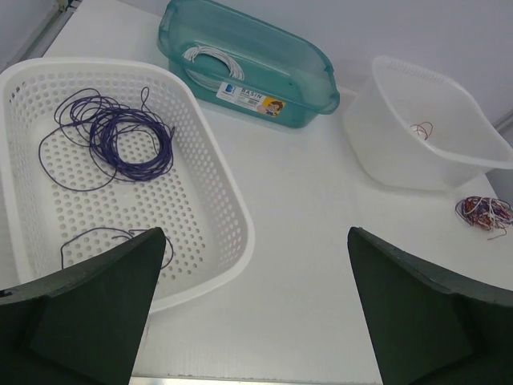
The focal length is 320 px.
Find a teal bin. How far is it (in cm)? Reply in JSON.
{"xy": [280, 83], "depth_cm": 73.2}
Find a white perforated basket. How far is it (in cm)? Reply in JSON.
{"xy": [195, 202], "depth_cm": 47.0}
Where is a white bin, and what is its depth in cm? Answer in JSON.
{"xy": [403, 95], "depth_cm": 77.8}
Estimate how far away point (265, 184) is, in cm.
55.1
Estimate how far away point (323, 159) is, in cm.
64.7
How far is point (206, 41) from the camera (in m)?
0.695
